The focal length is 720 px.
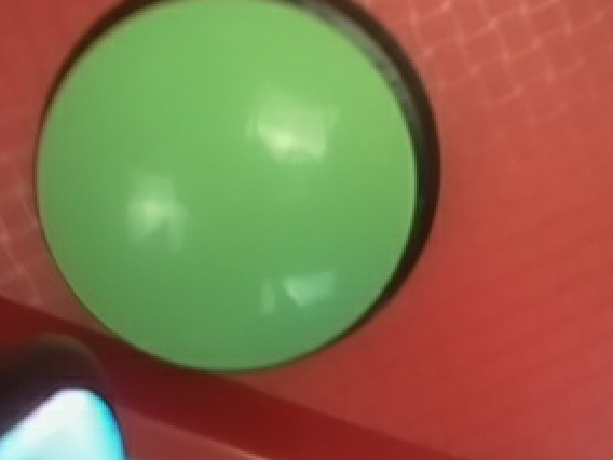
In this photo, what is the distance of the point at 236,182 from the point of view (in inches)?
5.02

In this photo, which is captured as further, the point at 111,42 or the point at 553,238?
the point at 553,238

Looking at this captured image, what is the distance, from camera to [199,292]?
133 mm

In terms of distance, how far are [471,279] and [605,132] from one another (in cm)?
4.7

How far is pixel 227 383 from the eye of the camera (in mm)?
173

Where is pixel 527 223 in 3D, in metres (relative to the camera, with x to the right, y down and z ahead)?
(0.052, -0.001, 0.166)

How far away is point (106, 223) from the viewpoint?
0.13 m

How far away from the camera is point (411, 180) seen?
13.0 cm

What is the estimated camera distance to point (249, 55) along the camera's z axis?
124 mm

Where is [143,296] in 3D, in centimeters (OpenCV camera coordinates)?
(-2.9, 1.2, 13.4)

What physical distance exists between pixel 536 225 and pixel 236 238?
0.08m

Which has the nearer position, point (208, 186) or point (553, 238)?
point (208, 186)

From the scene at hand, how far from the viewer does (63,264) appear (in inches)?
5.33

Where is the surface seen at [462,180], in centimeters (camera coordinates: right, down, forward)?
(3.6, -1.1, 16.3)

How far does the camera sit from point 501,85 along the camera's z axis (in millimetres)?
159

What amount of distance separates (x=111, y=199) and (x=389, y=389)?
8.2 centimetres

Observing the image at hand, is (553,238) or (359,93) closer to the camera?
(359,93)

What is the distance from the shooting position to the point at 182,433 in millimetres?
161

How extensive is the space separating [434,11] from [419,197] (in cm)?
4.9

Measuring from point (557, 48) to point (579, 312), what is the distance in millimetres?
64
